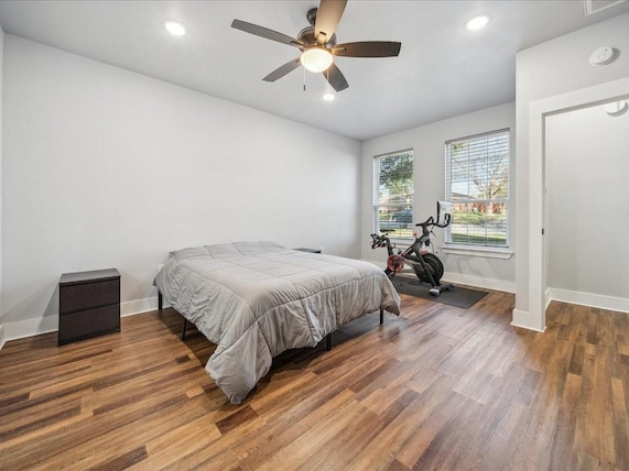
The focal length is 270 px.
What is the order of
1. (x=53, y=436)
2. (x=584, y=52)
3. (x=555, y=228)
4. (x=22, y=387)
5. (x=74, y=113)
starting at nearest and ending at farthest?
(x=53, y=436)
(x=22, y=387)
(x=584, y=52)
(x=74, y=113)
(x=555, y=228)

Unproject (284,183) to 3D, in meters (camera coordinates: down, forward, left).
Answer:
(-0.90, 4.65, 0.50)

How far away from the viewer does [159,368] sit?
212 cm

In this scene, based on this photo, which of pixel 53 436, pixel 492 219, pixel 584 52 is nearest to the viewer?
pixel 53 436

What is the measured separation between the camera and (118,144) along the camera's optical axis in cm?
313

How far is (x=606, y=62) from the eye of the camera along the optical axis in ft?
7.36

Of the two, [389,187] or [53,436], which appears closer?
[53,436]

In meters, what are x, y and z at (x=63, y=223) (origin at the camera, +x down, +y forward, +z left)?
(-0.12, 2.86, 2.57)

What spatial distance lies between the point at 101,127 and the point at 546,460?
4490mm

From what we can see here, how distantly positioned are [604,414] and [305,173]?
4.49 meters

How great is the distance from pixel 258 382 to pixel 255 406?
266mm

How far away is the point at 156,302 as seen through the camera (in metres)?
3.42

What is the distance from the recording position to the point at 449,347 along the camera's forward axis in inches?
92.7

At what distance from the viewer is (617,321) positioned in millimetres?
2803

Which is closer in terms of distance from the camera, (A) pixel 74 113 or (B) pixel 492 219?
(A) pixel 74 113

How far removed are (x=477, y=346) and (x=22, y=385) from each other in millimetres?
3494

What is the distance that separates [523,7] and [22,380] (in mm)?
4730

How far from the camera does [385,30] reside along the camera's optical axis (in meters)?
2.44

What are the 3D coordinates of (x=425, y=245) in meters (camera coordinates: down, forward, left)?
(0.18, 4.48, -1.89)

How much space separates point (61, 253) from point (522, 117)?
4942 millimetres

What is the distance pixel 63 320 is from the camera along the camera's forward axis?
249 cm

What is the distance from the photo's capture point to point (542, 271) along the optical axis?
2631 millimetres

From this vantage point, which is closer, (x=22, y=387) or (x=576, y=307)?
(x=22, y=387)
